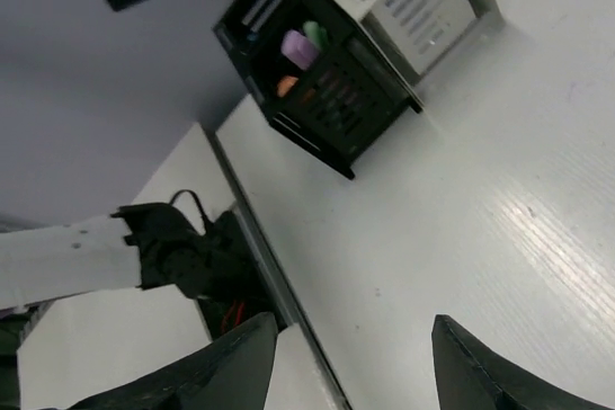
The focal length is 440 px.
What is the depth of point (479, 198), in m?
0.402
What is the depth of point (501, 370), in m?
0.094
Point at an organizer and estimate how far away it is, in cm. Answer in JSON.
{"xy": [342, 101], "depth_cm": 42.1}
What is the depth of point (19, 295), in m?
0.365
